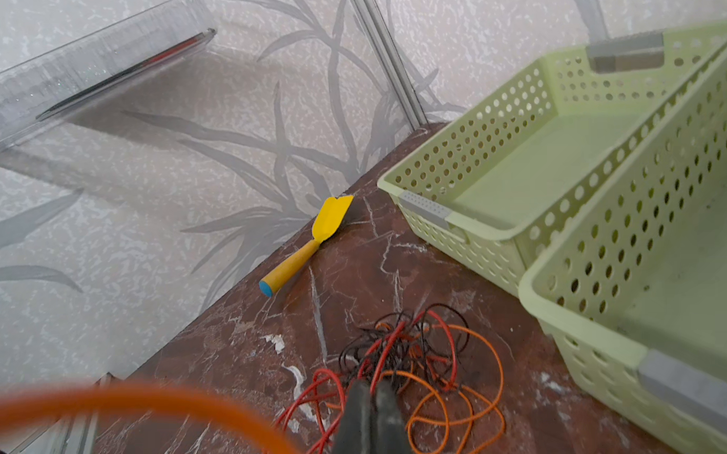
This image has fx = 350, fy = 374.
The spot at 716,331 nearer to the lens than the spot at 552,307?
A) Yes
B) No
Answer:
B) No
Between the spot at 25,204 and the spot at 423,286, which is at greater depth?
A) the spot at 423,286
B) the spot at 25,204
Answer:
B) the spot at 25,204
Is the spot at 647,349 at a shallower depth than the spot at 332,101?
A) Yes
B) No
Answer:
A) Yes
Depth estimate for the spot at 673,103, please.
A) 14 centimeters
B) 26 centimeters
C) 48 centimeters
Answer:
B) 26 centimeters
